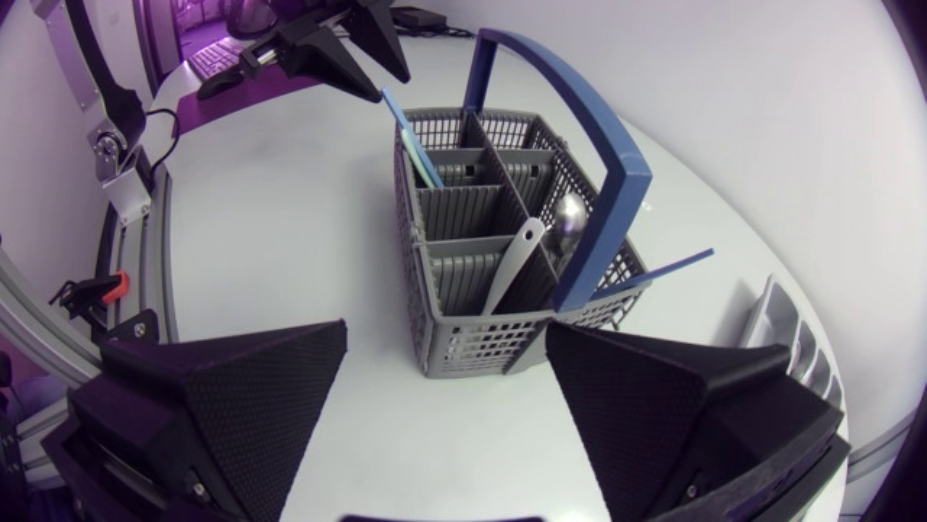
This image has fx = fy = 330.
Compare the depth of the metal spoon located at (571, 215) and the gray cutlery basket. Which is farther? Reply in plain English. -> I think the gray cutlery basket.
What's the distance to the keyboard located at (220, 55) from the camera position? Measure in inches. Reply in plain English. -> The camera is 28.0 inches from the keyboard located at (220, 55).
